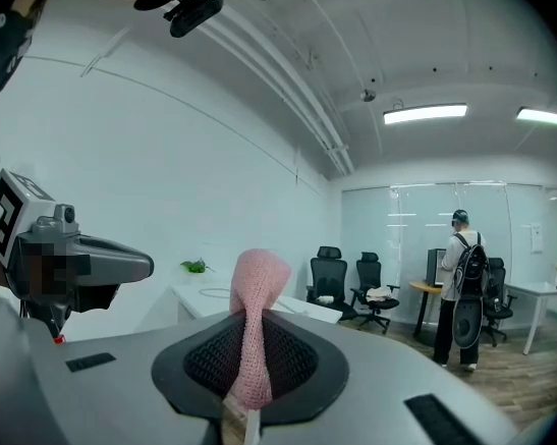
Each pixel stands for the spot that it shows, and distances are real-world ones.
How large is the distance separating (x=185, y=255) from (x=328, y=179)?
10.277 feet

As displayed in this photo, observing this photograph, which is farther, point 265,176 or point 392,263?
point 392,263

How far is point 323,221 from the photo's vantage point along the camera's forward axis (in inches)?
115.85

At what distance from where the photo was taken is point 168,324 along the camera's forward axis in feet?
2.531

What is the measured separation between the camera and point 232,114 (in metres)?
1.327

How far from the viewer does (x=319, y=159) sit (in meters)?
2.973

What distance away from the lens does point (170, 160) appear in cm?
88.7

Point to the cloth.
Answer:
(254, 323)

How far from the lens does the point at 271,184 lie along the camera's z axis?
1745 millimetres

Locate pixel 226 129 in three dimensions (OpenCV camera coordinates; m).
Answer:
(-0.461, -0.870, 1.270)

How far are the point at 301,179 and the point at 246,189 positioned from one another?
3.783 feet

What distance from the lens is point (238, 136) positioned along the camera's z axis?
1384mm

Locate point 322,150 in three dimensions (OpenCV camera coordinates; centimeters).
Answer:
(94.3, -153.3, 311.1)

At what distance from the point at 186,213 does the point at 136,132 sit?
26.03 inches

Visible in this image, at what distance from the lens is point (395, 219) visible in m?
2.419

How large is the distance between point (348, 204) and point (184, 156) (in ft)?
9.488

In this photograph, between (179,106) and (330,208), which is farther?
(330,208)
